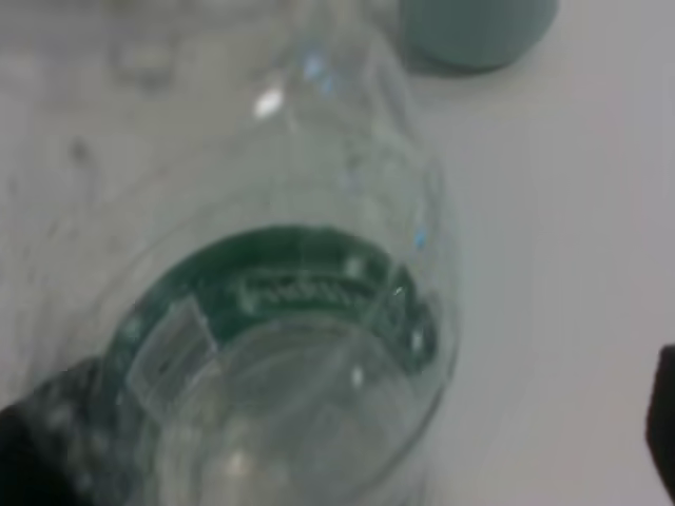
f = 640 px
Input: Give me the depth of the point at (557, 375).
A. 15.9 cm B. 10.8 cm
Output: A. 15.9 cm
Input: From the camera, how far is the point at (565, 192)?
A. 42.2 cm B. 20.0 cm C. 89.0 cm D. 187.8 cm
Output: B. 20.0 cm
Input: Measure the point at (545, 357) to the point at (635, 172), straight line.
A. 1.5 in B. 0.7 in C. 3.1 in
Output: C. 3.1 in
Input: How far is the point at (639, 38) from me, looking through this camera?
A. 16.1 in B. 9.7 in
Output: B. 9.7 in
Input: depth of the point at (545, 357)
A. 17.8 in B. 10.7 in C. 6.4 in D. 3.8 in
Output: C. 6.4 in
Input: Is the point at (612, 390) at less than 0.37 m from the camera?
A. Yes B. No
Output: A. Yes
